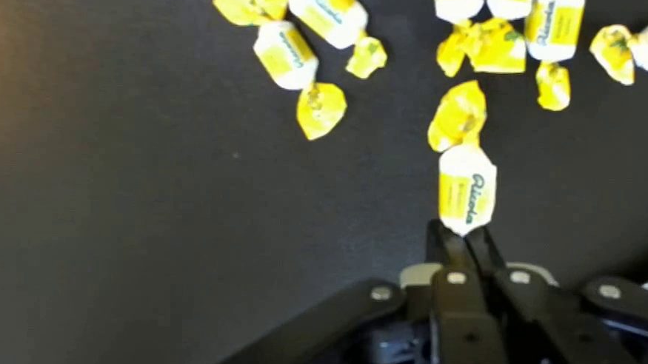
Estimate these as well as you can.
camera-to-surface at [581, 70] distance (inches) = 7.4
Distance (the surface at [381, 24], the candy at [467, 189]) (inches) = 3.2
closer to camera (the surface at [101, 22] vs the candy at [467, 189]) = candy at [467, 189]
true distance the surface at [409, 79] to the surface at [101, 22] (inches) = 4.9
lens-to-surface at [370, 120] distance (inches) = 8.5
